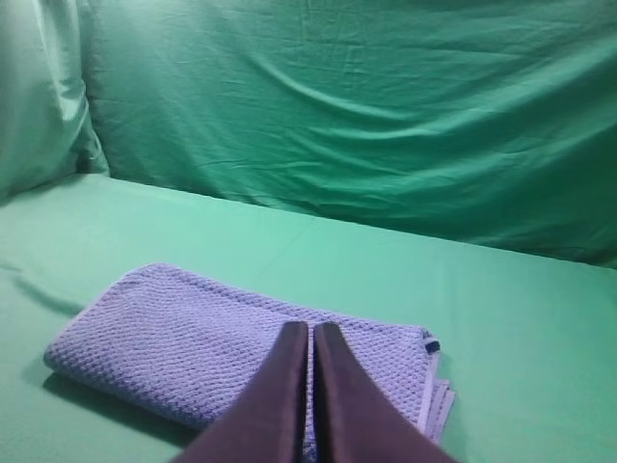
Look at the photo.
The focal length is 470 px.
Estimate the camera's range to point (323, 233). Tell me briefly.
The distance between the lens and point (323, 233) is 819 millimetres.

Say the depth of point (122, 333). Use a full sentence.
The distance from the camera to point (122, 333) comes out to 518 millimetres.

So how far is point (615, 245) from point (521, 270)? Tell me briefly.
The Euclidean distance from point (615, 245) to point (521, 270) measures 156 millimetres.

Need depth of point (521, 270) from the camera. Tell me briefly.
Measured from the camera, point (521, 270) is 708 millimetres away.

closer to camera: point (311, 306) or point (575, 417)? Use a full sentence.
Measured from the camera, the closer of point (311, 306) and point (575, 417) is point (575, 417).

